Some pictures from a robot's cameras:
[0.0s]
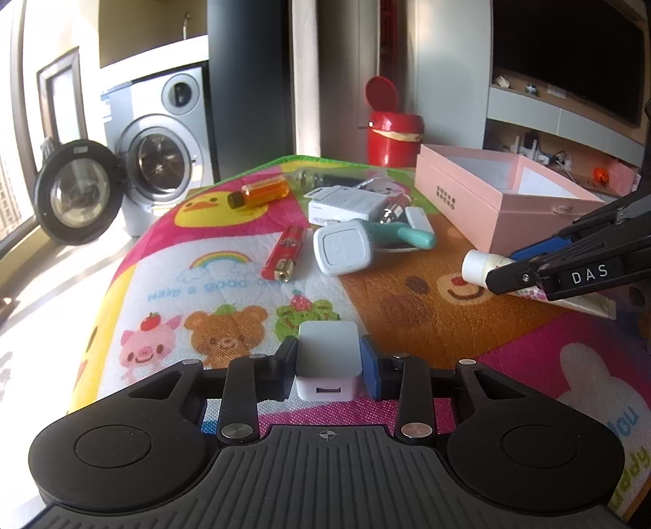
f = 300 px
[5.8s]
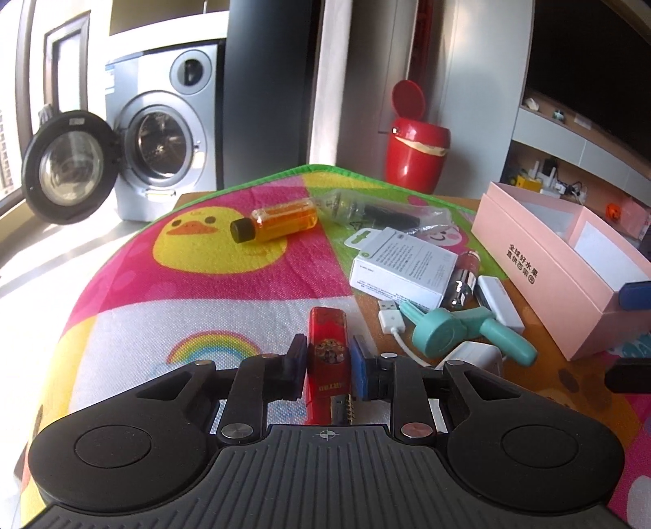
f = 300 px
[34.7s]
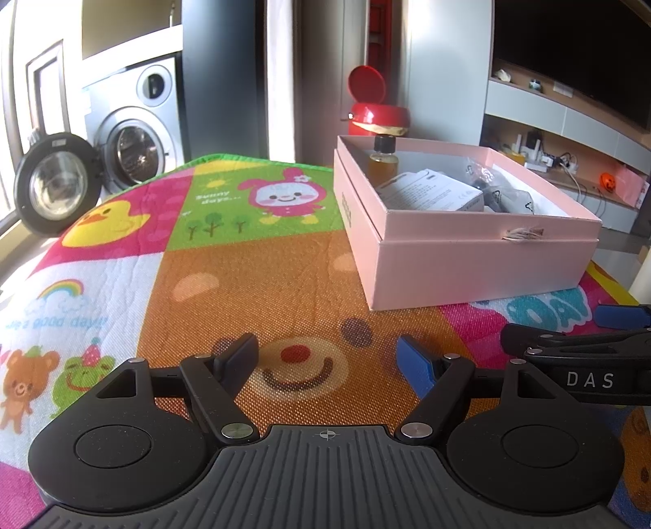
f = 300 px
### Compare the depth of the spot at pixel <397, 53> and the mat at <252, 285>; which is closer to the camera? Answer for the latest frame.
mat at <252, 285>

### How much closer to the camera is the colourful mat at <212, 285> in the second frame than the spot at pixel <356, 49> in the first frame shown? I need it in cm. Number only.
93.5

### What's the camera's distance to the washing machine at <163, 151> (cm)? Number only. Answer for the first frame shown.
124.7

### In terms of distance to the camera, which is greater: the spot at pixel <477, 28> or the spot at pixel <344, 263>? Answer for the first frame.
spot at pixel <477, 28>

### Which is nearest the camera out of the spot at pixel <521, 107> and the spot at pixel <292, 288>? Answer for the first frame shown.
spot at pixel <292, 288>

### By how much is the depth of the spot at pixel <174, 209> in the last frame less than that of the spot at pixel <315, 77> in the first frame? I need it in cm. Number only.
71.1

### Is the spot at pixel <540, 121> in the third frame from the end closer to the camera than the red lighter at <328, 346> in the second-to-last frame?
no

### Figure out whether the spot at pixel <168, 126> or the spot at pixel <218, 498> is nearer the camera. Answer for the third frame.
spot at pixel <218, 498>

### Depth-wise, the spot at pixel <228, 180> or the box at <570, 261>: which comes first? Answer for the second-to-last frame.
box at <570, 261>

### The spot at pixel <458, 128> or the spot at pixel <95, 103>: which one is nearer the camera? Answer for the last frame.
spot at pixel <95, 103>

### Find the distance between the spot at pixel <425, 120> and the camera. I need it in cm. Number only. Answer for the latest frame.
140.8

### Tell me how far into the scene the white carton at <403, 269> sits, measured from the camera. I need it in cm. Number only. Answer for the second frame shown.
20.8

